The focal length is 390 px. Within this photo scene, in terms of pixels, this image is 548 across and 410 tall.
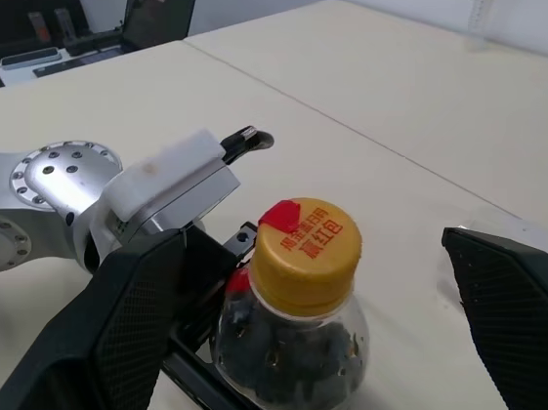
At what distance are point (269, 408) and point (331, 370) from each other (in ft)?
0.081

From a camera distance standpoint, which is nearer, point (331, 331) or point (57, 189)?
point (331, 331)

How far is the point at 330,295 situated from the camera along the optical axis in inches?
4.06

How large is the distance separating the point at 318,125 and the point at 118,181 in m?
0.361

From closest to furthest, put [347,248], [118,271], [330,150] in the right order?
[118,271], [347,248], [330,150]

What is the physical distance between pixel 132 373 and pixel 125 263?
0.020 m

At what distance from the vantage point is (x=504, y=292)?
7.7 cm

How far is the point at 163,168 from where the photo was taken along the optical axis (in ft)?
0.443

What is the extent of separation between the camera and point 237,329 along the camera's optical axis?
0.130 meters

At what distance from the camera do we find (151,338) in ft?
0.252

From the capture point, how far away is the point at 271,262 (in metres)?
0.099

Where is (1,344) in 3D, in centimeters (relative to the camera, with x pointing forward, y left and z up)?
(26.0, 18.6, -9.5)

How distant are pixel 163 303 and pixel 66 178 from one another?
14.9 centimetres

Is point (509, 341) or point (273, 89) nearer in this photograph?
point (509, 341)

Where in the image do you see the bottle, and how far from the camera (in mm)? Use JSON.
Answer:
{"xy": [295, 345], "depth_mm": 121}

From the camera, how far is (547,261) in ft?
0.242

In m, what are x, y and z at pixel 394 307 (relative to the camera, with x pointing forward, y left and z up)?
(0.276, -0.086, -0.073)

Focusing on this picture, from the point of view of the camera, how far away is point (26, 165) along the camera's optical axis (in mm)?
211
